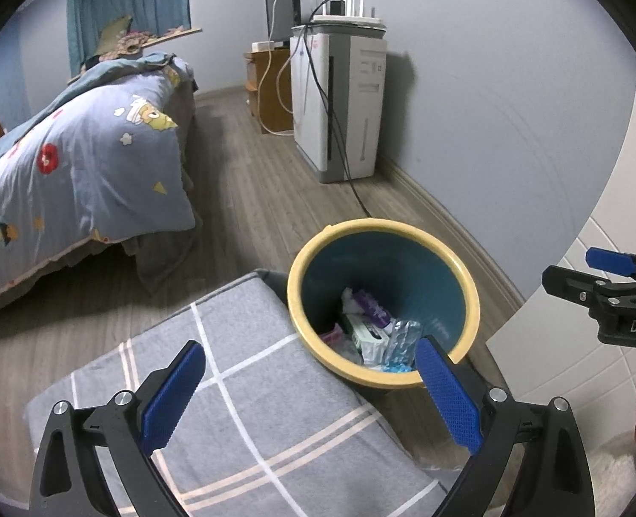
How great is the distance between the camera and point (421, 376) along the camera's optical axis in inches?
3.98

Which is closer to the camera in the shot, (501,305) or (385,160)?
(501,305)

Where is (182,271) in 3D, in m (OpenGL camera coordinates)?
(-0.385, -0.034, -0.675)

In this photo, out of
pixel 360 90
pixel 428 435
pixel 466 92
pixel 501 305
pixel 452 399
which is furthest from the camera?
pixel 360 90

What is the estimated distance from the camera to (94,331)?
52.0 cm

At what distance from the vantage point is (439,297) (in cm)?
39.2

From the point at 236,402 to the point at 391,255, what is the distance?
12.94 inches

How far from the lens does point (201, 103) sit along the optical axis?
2161 mm

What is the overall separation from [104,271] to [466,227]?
116.9 cm

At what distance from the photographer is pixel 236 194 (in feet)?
3.049

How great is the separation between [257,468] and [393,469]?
5.57 inches

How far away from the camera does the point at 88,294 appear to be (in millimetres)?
600

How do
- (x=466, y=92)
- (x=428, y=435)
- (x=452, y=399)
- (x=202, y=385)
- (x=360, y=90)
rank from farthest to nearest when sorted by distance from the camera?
(x=360, y=90) → (x=466, y=92) → (x=428, y=435) → (x=202, y=385) → (x=452, y=399)

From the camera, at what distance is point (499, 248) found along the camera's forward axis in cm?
58.4

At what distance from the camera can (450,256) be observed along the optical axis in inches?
14.22

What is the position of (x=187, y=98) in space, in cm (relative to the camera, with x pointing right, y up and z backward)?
(-80.3, 100.9, -126.8)

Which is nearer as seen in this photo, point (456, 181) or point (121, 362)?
point (121, 362)

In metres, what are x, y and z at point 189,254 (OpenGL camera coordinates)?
(-0.384, 0.013, -0.719)

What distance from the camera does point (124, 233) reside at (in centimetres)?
47.6

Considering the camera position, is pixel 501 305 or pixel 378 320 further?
pixel 501 305

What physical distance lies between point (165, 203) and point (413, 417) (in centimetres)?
69.0

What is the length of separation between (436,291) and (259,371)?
29.9cm

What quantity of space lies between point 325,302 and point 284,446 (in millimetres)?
275
